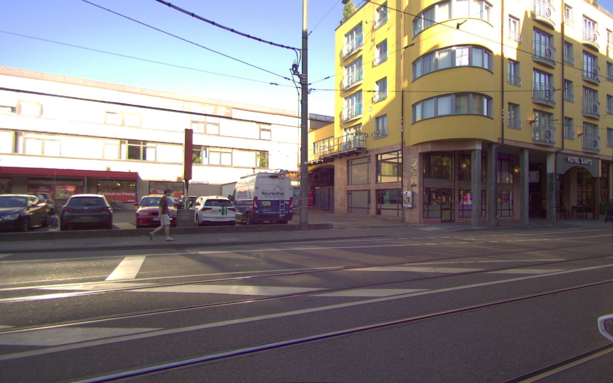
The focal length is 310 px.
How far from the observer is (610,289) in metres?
6.08

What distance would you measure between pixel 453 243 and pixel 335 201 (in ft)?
52.6

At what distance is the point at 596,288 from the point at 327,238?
1030 cm

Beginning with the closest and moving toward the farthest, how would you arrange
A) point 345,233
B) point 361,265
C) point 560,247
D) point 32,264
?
point 361,265 < point 32,264 < point 560,247 < point 345,233

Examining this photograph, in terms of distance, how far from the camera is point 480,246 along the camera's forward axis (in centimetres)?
1223

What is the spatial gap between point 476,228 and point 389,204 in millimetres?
9632

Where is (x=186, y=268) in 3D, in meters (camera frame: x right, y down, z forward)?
(-3.64, 2.14, 9.32)

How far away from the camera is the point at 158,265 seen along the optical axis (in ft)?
33.4

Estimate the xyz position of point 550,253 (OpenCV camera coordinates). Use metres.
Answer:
(8.03, 1.89, 10.42)

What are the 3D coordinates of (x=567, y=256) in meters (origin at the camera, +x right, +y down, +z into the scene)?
(8.05, 1.86, 9.79)

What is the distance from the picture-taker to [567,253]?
10.2 metres

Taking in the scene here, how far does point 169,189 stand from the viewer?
29833 millimetres

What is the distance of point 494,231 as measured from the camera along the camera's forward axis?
1857 cm

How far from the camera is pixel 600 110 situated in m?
26.7

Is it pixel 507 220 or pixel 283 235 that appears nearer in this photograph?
pixel 283 235

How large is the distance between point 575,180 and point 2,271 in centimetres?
4446

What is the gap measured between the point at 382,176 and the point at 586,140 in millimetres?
17127

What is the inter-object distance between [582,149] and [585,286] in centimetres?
2512

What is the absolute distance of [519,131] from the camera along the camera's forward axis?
20901 mm

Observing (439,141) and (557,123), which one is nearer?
(439,141)

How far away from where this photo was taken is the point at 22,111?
2546 cm

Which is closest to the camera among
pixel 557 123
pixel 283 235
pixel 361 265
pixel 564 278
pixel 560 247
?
pixel 564 278

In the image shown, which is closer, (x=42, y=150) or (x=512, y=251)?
(x=512, y=251)
